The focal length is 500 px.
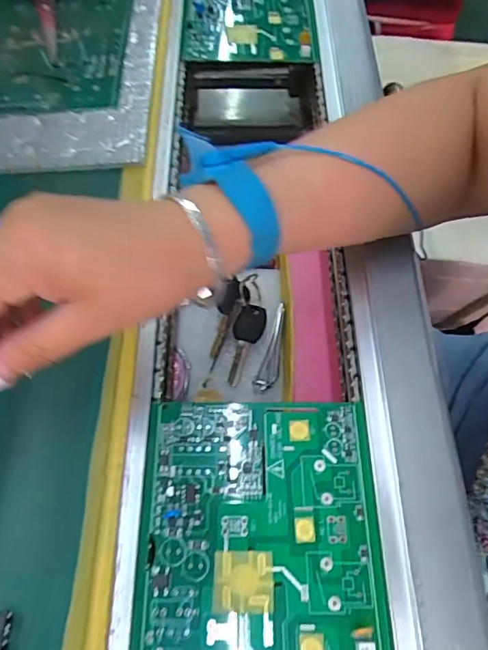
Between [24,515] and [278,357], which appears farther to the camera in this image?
[278,357]

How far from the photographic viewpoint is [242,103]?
1.851 feet

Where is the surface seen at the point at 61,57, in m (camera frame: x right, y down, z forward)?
(-0.154, -0.225, 0.418)

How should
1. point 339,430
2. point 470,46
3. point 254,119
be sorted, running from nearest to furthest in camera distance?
1. point 339,430
2. point 254,119
3. point 470,46

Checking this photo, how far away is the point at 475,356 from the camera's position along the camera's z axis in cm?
46.7

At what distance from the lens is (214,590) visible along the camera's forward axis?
0.822 feet

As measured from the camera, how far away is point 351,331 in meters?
0.324

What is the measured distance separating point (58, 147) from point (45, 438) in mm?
220

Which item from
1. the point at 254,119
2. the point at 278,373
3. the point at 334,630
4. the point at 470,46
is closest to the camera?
the point at 334,630

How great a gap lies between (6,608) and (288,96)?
52.6 cm

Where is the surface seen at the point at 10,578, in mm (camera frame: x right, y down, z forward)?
(-114, 124, 243)

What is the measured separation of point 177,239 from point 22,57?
1.050 ft

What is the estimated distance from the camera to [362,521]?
266 millimetres

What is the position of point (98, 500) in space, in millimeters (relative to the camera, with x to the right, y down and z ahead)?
(-75, 90, 256)

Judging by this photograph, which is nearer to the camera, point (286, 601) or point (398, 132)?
point (286, 601)

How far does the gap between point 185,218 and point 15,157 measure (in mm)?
220

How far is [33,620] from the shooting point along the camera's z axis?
239 mm

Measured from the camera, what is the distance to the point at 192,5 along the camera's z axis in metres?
0.484

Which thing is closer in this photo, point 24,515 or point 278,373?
point 24,515

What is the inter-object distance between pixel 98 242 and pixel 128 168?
187 millimetres

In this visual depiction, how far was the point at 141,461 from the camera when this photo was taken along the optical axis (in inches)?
11.00

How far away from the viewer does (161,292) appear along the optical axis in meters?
0.213

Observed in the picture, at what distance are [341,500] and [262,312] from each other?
0.174 meters
